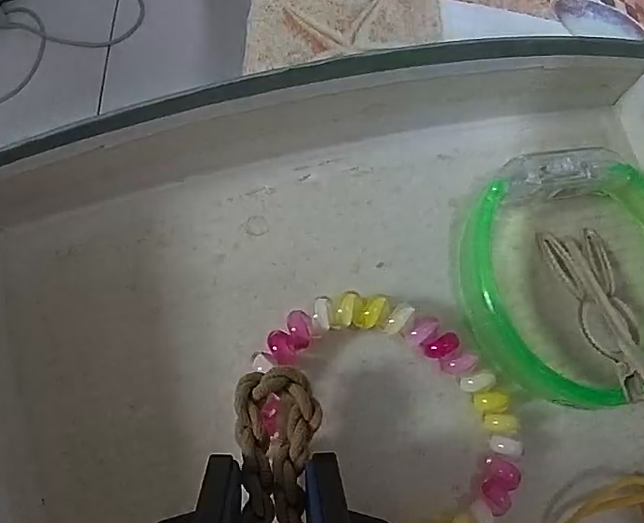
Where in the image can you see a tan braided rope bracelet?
(275, 434)

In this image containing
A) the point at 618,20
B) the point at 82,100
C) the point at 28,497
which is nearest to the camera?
the point at 28,497

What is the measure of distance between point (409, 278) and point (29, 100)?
0.85 m

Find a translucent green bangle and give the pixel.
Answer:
(484, 285)

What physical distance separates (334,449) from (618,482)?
85mm

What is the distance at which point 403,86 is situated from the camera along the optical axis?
0.15 meters

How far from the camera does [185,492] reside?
13.5cm

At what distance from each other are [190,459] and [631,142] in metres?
0.17

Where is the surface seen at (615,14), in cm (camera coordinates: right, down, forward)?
(12.1, -10.4, 19.9)

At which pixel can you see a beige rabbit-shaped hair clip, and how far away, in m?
[596,294], 0.159 m

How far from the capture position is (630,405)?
150 millimetres

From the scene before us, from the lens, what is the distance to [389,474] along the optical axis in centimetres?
13.8

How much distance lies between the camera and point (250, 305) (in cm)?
15.0

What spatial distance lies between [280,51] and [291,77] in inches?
1.86

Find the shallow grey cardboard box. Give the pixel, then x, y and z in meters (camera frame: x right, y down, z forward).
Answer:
(102, 285), at (-0.060, 0.006, 0.149)

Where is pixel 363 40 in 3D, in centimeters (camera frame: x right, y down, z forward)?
(1.5, -7.4, 18.2)

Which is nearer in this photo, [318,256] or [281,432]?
[281,432]

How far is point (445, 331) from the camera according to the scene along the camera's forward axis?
150 mm

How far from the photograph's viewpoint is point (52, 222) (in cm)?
15.3

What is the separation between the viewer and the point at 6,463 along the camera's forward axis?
4.64 inches

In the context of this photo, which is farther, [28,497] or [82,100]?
[82,100]
